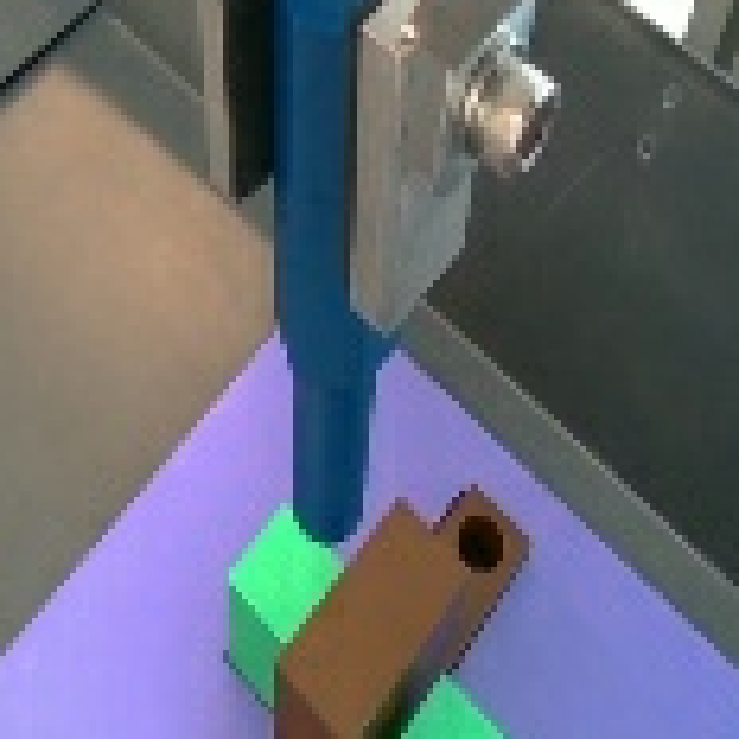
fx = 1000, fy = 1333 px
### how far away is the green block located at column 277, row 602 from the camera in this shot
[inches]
Approx. 13.0 inches

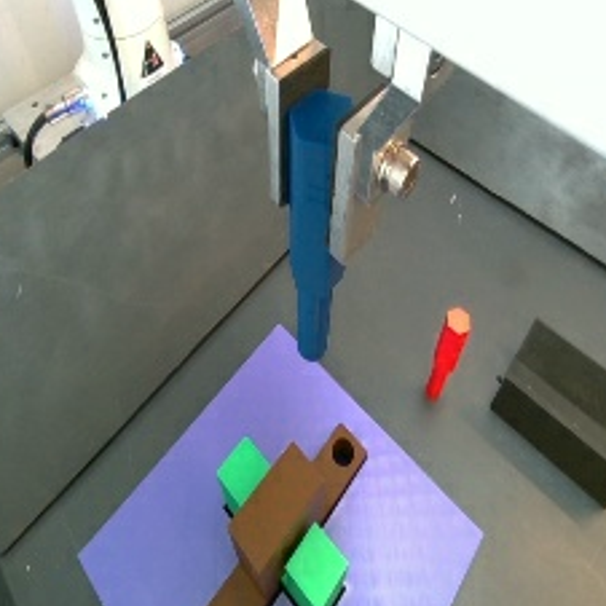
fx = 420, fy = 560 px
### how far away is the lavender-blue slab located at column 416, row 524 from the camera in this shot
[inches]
Approx. 13.5 inches

